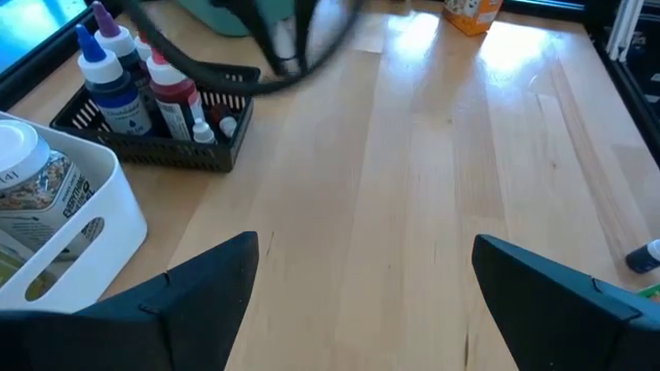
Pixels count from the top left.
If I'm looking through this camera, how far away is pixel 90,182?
Approx. 26.1 centimetres
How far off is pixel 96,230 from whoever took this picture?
Approx. 23.0 centimetres
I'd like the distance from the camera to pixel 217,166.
Approx. 31.8 centimetres
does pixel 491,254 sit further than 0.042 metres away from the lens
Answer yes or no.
Yes
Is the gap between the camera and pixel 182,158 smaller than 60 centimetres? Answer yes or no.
Yes
